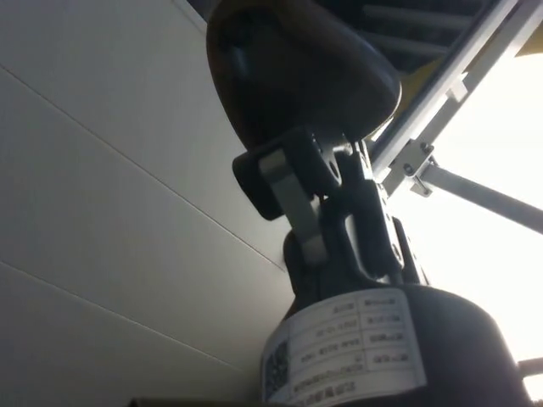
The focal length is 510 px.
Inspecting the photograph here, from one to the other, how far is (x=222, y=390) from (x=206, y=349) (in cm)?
20.6

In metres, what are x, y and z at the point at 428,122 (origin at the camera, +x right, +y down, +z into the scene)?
(0.526, -0.306, 1.760)

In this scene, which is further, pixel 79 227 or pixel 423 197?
pixel 423 197

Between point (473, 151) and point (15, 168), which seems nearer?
point (15, 168)

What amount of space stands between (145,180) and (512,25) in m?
1.197

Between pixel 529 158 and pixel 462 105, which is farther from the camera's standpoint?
pixel 462 105

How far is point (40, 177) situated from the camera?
1325 millimetres

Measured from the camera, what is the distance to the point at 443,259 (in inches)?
64.56

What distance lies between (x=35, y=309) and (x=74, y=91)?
59.9 cm

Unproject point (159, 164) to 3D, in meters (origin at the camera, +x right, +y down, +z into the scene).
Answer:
(-0.328, -0.137, 1.485)

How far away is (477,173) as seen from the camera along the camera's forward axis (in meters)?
1.626

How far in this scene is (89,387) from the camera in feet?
5.184

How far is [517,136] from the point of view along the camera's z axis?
1.542m

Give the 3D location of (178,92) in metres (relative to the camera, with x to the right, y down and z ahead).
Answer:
(-0.263, -0.334, 1.442)

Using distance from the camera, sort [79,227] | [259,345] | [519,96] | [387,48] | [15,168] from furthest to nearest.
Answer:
[387,48] > [259,345] > [519,96] > [79,227] > [15,168]

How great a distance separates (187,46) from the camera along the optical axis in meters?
1.406

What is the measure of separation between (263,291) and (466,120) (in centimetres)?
90.3

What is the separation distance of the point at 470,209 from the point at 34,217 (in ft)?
4.099

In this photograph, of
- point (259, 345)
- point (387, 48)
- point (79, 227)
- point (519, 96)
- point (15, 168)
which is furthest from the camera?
point (387, 48)

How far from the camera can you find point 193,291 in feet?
5.520

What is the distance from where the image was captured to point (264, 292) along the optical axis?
1.857m

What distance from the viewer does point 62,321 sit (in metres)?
1.468

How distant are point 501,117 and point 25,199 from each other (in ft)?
4.571
